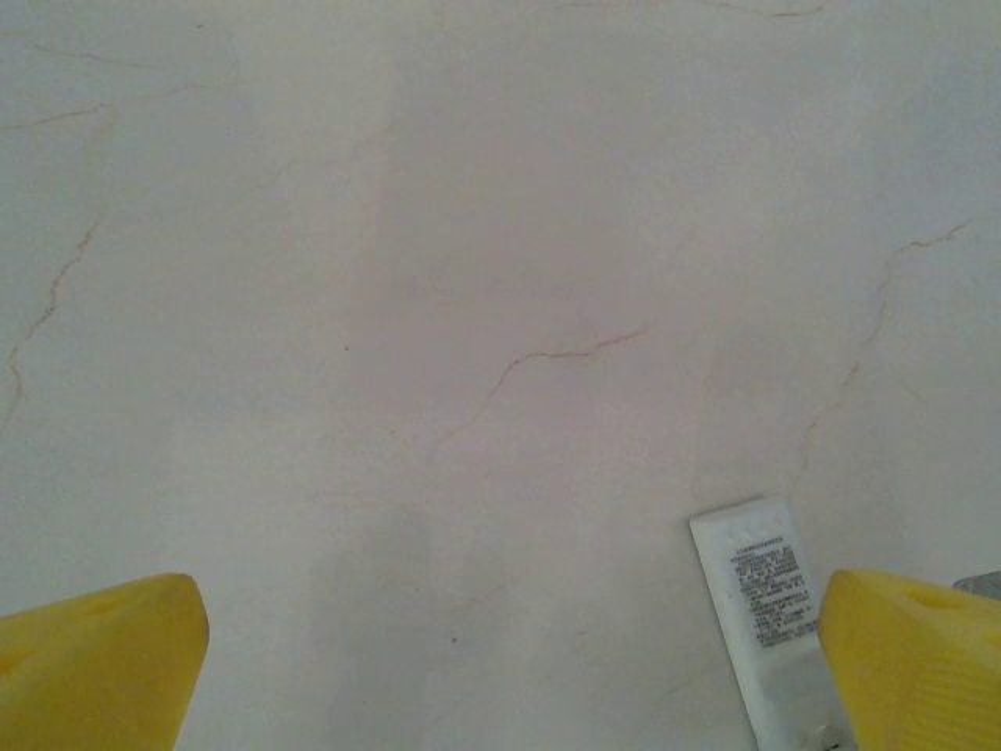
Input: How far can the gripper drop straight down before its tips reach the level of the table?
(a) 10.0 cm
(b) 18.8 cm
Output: b
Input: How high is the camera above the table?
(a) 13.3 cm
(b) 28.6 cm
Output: b
